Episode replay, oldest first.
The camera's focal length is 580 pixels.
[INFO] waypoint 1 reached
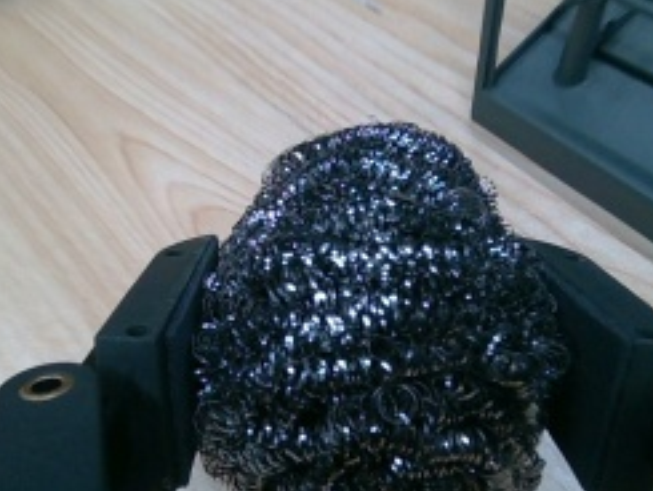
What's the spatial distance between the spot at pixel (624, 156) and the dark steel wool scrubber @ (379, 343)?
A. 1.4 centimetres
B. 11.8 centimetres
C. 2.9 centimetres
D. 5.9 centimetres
B.
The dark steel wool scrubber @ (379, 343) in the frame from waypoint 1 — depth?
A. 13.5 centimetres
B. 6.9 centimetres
B.
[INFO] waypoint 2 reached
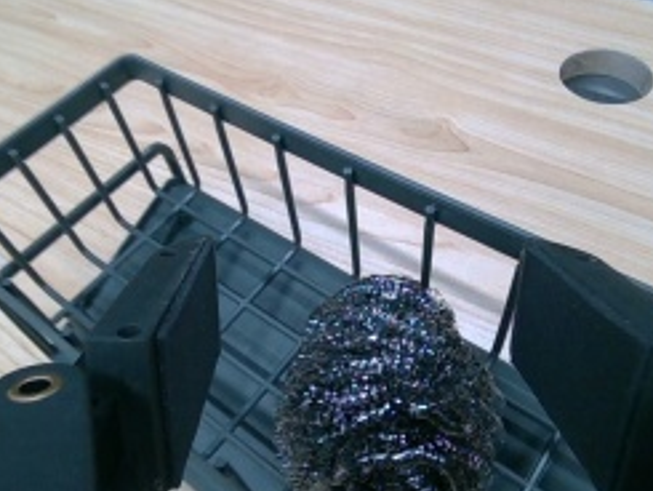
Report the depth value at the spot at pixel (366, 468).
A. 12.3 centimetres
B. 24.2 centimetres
A.
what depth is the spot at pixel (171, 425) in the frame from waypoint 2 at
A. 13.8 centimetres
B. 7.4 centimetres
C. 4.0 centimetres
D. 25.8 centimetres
B.
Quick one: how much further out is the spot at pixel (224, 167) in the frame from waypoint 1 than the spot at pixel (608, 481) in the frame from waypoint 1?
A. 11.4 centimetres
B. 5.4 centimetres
A.
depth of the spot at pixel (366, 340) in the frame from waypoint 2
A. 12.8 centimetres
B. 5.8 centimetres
A.
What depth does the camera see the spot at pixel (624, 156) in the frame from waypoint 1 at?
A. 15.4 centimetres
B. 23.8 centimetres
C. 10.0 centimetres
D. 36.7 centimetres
A.
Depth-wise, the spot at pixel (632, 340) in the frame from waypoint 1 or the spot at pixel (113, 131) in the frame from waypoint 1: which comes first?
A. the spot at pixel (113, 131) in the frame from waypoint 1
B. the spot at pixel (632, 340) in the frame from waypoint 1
B.
